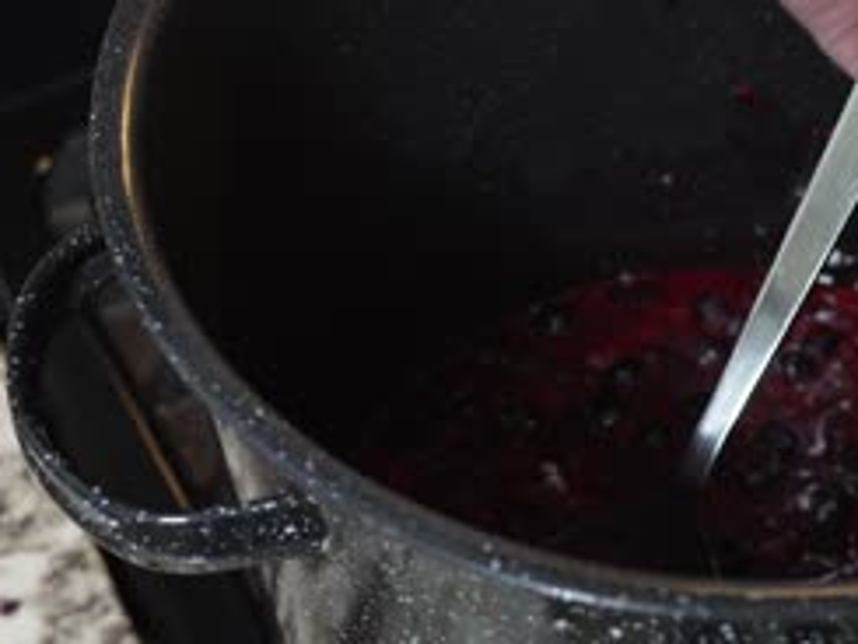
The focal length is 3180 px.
(1) between the pot handle at 99,509 and the metal utensil which is further from camera
Solution: the metal utensil
